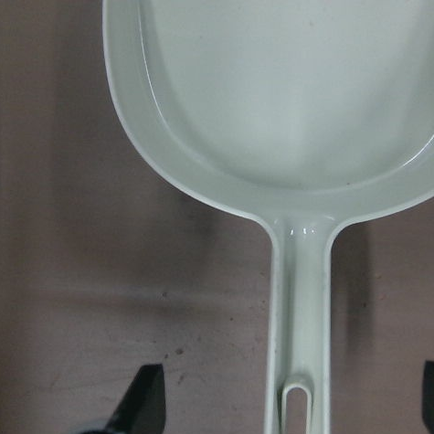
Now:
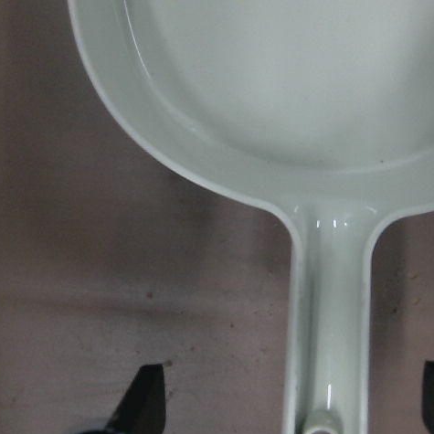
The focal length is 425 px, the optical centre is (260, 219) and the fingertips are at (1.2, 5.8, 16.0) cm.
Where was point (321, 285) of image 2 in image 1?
[295, 278]
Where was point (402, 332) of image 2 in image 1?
[372, 323]
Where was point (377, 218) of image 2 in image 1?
[334, 224]
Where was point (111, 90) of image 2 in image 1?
[135, 131]
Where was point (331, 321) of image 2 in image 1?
[303, 305]
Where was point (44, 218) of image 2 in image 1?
[80, 233]
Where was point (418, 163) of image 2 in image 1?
[375, 183]
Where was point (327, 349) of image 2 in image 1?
[301, 326]
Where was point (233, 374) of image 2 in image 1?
[233, 360]
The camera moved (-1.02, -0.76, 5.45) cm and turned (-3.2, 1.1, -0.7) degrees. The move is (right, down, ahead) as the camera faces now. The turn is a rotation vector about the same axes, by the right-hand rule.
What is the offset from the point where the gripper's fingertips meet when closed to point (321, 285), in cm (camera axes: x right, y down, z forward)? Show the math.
Match in image 1: (295, 278)
Lens distortion: small
Without the rotation = (295, 278) rotated by (3.2, -1.1, 0.7) degrees = (286, 254)
Parallax in x = 286 − 321 = -35 px
Pixels from centre = 286 − 260 = 26 px
Depth = (focal length × move right − pixels from centre × move ahead) ÷ parallax = (425 × (-1.02) − 26 × 5.45) ÷ (-35) = (-433.5 − 141.7) ÷ (-35) = -575.2 ÷ (-35) = 16.4 cm
Right of the camera = (x − centre x) × depth ÷ focal length = (321 − 260) × 16.4 ÷ 425 = 2.4 cm
Down from the camera = (y − centre y) × depth ÷ focal length = (285 − 219) × 16.4 ÷ 425 = 2.5 cm
Offset = (right, down, depth) − fingertips = (2.4, 2.5, 16.4) − (1.2, 5.8, 16.0) = (1.2, -3.3, 0.4) cm
Between the fingers? no
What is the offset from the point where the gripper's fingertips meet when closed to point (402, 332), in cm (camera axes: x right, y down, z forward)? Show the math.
Match in image 1: (372, 323)
Lens distortion: small
Without the rotation = (372, 323) rotated by (3.2, -1.1, 0.7) degrees = (361, 299)
Parallax in x = 361 − 402 = -41 px
Pixels from centre = 361 − 260 = 101 px
Depth = (focal length × move right − pixels from centre × move ahead) ÷ parallax = (425 × (-1.02) − 101 × 5.45) ÷ (-41) = (-433.5 − 550.45) ÷ (-41) = -983.95 ÷ (-41) = 24.0 cm
Right of the camera = (x − centre x) × depth ÷ focal length = (402 − 260) × 24.0 ÷ 425 = 8.0 cm
Down from the camera = (y − centre y) × depth ÷ focal length = (332 − 219) × 24.0 ÷ 425 = 6.4 cm
Offset = (right, down, depth) − fingertips = (8.0, 6.4, 24.0) − (1.2, 5.8, 16.0) = (6.8, 0.6, 8.0) cm
Between the fingers? no
